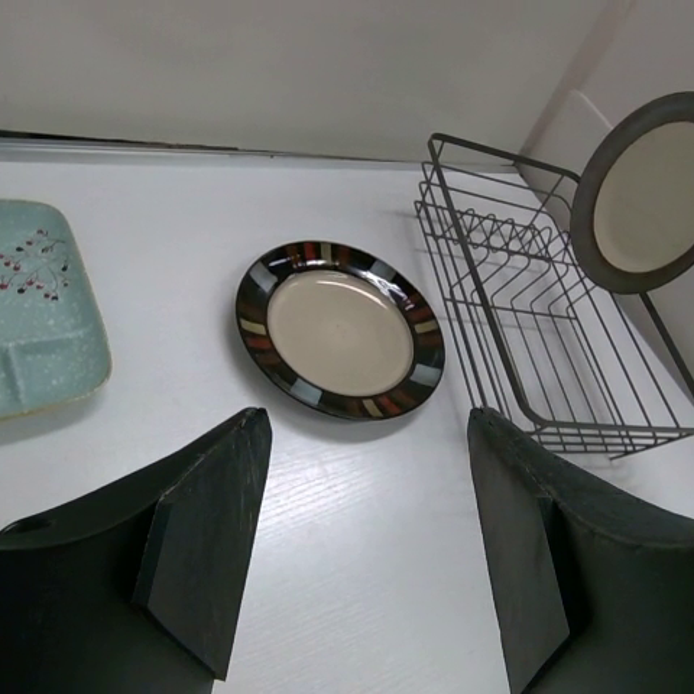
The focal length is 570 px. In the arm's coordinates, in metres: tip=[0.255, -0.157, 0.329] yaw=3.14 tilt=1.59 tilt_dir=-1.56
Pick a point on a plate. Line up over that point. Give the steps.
Plate: pixel (337, 328)
Spot straight below the gripper: (197, 662)
Offset right in the image ≈ 0.074 m
Offset up in the image ≈ 0.310 m
Image right, in the arm's axes = (cos(yaw), sin(yaw)) = (cos(3.14), sin(3.14)) = (-1.000, 0.002)
Image up, in the arm's axes = (-sin(yaw), cos(yaw)) = (-0.002, -1.000)
Move = offset right * image right + offset up * image up = 0.074 * (-1.000, 0.002) + 0.310 * (-0.002, -1.000) = (-0.075, -0.310) m
Target = tip + move = (0.255, -0.157) + (-0.075, -0.310) = (0.180, -0.467) m
Distance to move = sqrt((-0.075)^2 + (-0.310)^2) = 0.319 m
Lined up before the move (within 0.02 m)? 0.319 >= 0.02, so no
